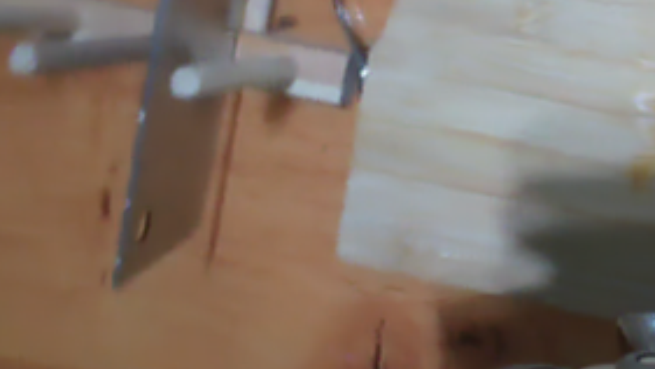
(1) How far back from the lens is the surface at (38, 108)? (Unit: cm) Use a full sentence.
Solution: In camera coordinates, the surface at (38, 108) has a depth of 43.7 cm.
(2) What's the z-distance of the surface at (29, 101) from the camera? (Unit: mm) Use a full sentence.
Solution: Measured from the camera, the surface at (29, 101) is 437 mm away.
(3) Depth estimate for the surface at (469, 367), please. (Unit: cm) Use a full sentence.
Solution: Relative to the camera, the surface at (469, 367) sits at a depth of 40.6 cm.
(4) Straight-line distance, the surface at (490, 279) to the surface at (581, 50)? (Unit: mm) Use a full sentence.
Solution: The real-world distance between the surface at (490, 279) and the surface at (581, 50) is approximately 90 mm.
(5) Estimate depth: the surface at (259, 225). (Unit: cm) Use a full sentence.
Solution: The surface at (259, 225) lies at roughly 41.9 cm from the camera.
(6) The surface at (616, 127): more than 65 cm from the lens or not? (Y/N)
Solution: N
